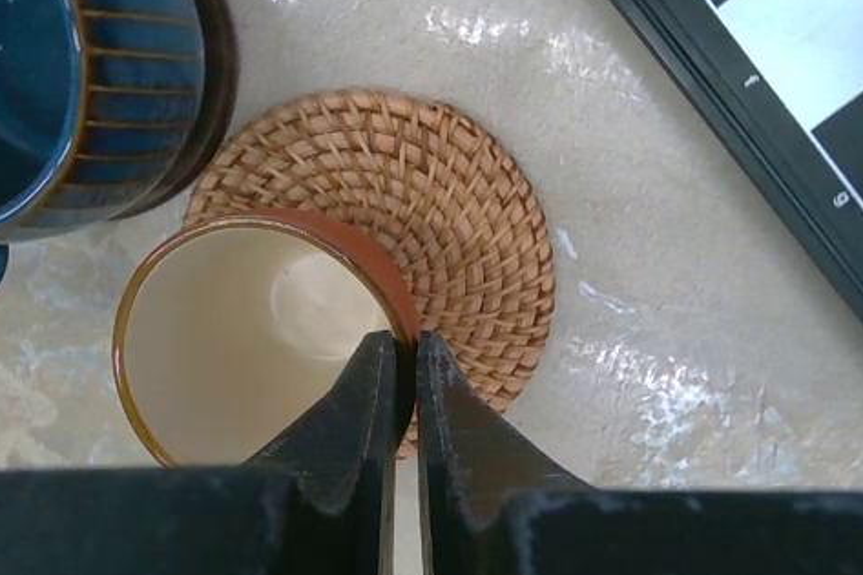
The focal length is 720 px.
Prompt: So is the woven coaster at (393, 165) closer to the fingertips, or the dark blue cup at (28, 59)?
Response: woven coaster

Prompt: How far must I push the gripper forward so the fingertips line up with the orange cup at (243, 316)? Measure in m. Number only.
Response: 0.018

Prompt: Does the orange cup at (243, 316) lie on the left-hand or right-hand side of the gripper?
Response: left

